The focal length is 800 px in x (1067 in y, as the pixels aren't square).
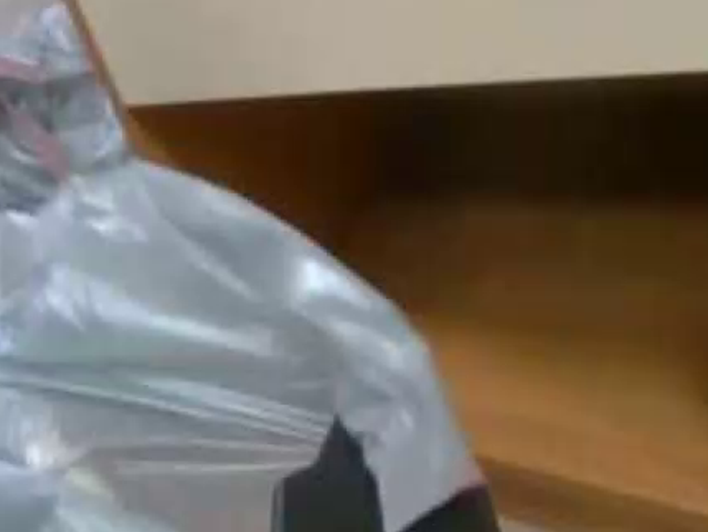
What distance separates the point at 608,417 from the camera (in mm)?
515

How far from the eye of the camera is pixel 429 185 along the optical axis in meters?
0.724

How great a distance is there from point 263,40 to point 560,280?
0.281m

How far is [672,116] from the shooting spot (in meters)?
0.666

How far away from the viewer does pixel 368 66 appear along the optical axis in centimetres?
40.7

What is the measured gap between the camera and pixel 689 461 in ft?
1.563

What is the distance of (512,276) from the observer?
0.622 meters

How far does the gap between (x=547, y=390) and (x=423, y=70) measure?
225mm

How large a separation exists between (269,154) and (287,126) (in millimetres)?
27

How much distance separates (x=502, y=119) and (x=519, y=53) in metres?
0.391

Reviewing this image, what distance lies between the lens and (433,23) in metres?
0.373

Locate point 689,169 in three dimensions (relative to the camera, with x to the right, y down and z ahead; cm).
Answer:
(25.1, -5.3, 62.4)

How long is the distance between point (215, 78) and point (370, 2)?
11.8cm

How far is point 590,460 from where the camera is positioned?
0.502 m

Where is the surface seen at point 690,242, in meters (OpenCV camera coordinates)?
(0.236, -0.011, 0.581)

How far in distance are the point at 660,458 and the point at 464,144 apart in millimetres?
319

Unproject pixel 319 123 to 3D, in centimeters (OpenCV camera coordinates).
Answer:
(-3.0, -8.8, 68.6)

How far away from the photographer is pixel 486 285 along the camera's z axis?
625 mm
